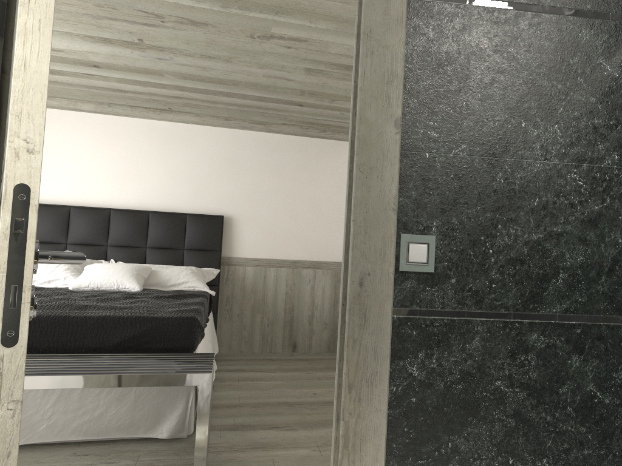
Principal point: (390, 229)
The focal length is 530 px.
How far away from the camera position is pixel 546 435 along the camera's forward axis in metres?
1.88

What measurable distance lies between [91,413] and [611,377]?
303 centimetres

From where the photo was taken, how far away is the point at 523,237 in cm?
190

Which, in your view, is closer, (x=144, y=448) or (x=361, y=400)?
(x=361, y=400)

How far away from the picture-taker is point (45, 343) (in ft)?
10.7

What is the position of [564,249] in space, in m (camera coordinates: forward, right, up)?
(1.92, 0.63, -0.07)

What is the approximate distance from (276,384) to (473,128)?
3.81 m

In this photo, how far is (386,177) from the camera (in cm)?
184

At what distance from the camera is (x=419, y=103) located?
188cm

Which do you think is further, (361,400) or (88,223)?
(88,223)

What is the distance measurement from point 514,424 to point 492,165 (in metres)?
0.92

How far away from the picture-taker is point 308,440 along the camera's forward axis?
11.6ft

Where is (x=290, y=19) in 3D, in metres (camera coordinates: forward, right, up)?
(3.53, -0.67, 1.39)

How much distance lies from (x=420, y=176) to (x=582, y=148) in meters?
0.61

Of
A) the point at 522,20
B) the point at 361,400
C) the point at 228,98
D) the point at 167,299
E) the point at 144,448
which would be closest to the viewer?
the point at 361,400

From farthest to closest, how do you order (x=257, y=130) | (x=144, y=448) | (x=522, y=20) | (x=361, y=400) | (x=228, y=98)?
(x=257, y=130) > (x=228, y=98) > (x=144, y=448) > (x=522, y=20) > (x=361, y=400)

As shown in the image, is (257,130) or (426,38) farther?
(257,130)

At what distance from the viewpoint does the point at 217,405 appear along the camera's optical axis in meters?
4.22

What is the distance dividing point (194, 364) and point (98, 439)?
2.91 ft

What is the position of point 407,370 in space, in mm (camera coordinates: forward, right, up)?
(1833, 57, -489)

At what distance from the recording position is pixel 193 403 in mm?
3515

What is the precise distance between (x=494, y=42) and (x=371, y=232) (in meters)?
0.83

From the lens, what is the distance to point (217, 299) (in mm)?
6180
